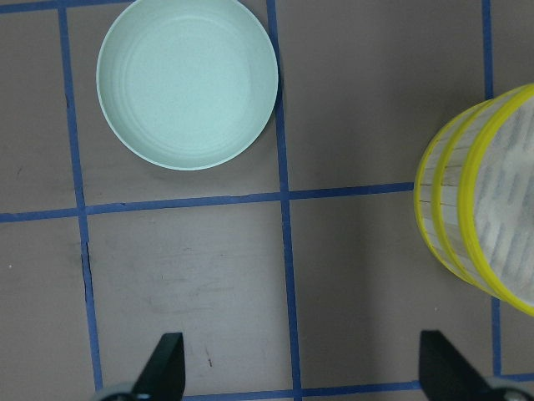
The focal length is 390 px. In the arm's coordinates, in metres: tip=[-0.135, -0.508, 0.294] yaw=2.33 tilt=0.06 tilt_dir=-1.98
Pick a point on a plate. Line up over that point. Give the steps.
Plate: at (188, 70)
Going straight down, the gripper lands at: (286, 237)
Error right in the image ≈ -0.112 m
Error up in the image ≈ 0.196 m
Image right, in the arm's axes = (cos(yaw), sin(yaw)) = (cos(2.33), sin(2.33)) = (-0.688, 0.725)
Image up, in the arm's axes = (-sin(yaw), cos(yaw)) = (-0.725, -0.688)
Move = error right * image right + error up * image up = -0.112 * (-0.688, 0.725) + 0.196 * (-0.725, -0.688) = (-0.065, -0.216) m
Target = tip + move = (-0.135, -0.508) + (-0.065, -0.216) = (-0.200, -0.724) m
Length of the move = sqrt((-0.065)^2 + (-0.216)^2) = 0.226 m
Lined up before the move (within 0.02 m)? 0.226 >= 0.02, so no
